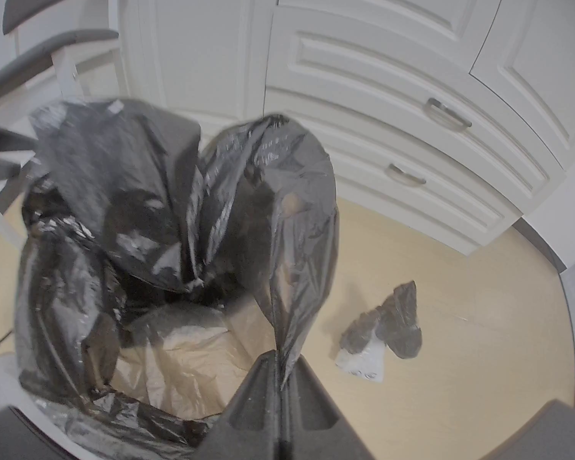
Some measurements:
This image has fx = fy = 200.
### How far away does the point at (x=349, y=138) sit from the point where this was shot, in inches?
I'd estimate 18.0in.

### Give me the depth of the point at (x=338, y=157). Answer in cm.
The camera is 50.9cm from the point at (x=338, y=157).

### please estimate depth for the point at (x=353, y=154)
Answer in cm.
Roughly 48.8cm from the viewpoint.

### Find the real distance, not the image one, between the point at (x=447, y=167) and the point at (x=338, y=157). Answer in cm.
The distance is about 28.1cm.

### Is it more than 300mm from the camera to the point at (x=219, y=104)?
Yes.

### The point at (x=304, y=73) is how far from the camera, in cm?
Depth: 37.1cm.

